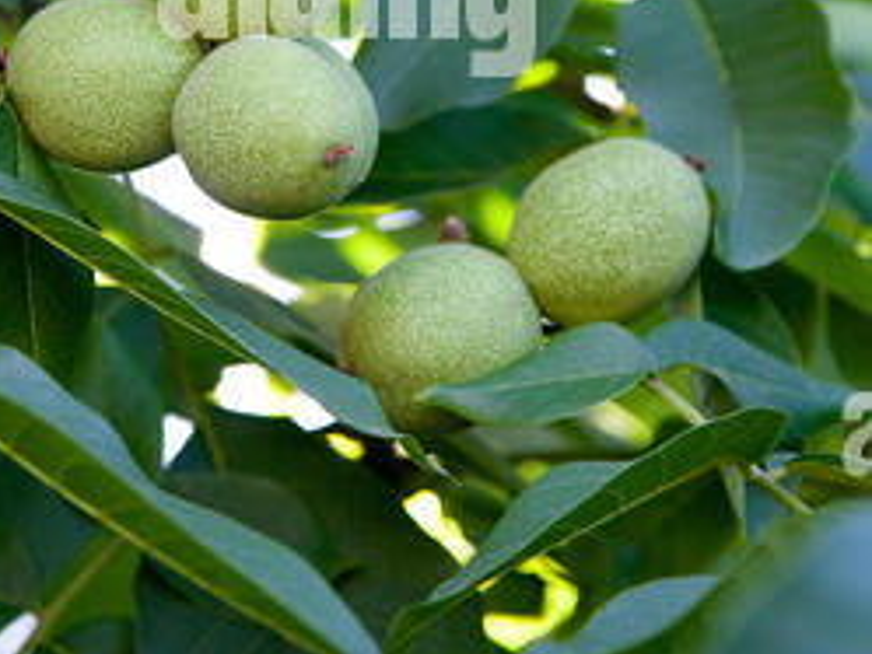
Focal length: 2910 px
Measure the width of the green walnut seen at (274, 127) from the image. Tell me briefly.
0.045 meters wide.
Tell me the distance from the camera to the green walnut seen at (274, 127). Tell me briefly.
About 0.635 meters.
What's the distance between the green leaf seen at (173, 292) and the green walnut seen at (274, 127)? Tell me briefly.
Roughly 0.057 meters in a straight line.
